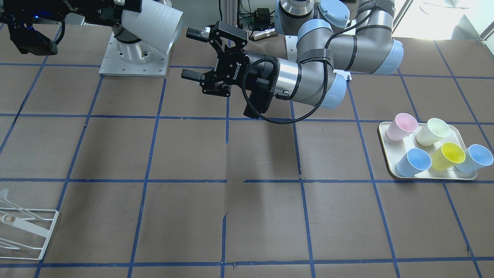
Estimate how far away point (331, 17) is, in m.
0.920
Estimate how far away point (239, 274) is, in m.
0.716
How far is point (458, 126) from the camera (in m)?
0.996
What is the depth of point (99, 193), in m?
0.814
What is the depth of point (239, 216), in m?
0.799
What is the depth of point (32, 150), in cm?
87.1
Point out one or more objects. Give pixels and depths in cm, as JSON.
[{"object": "pale green cup", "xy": [435, 129], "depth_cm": 93.1}, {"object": "white wire cup rack", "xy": [22, 225], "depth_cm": 65.2}, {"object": "cream plastic tray", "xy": [406, 158], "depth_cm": 84.6}, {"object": "blue cup near pink", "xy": [416, 160], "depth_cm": 87.4}, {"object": "yellow cup", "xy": [449, 154], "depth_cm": 88.4}, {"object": "blue cup at tray end", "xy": [477, 156], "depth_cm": 87.9}]
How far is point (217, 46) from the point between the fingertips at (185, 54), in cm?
6.9
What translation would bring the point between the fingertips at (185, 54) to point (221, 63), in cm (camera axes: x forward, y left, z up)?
0.1, -6.9, -1.6
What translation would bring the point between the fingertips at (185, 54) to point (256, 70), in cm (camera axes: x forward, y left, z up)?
-0.8, -13.3, -3.2
